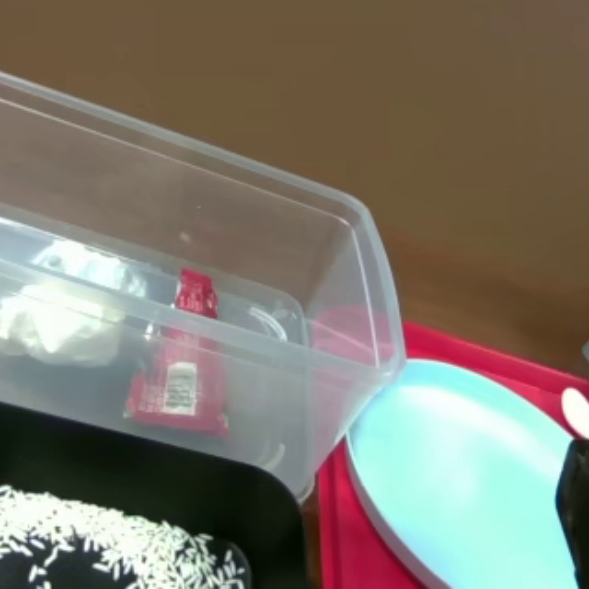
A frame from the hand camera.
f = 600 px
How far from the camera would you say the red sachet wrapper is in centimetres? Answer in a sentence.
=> Looking through the camera, the red sachet wrapper is about 26 cm away.
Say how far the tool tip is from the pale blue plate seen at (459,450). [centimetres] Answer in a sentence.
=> The gap from the gripper tips to the pale blue plate is around 32 cm.
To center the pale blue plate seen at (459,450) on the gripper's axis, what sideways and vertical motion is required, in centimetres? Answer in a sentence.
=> Move the gripper 12 cm to the right and 20 cm down.
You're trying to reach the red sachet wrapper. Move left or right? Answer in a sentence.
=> The red sachet wrapper is positioned to the gripper's left.
